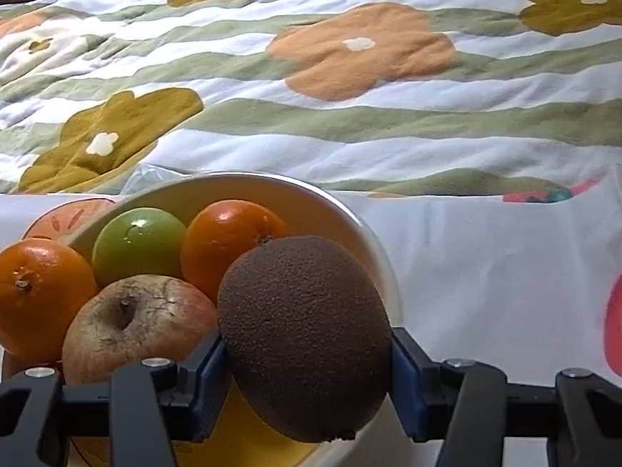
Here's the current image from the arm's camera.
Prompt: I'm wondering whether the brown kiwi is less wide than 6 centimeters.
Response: yes

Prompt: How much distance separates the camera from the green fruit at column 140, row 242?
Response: approximately 25.4 centimeters

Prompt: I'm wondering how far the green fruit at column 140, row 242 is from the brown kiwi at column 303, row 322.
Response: approximately 15.6 centimeters

